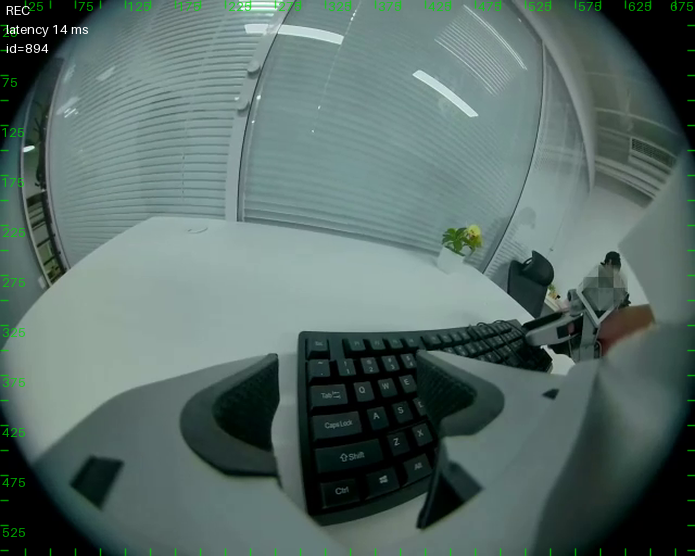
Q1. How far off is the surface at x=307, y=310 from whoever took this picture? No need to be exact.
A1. 212 mm

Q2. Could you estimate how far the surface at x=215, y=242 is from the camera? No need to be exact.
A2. 276 mm

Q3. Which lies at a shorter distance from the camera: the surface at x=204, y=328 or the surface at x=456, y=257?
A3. the surface at x=204, y=328

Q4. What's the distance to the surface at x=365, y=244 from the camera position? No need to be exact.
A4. 467 mm

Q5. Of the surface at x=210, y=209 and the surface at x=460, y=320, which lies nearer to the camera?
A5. the surface at x=460, y=320

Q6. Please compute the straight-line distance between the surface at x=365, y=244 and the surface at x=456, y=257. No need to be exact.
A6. 265 mm

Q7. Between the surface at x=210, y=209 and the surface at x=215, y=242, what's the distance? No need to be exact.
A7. 144 mm

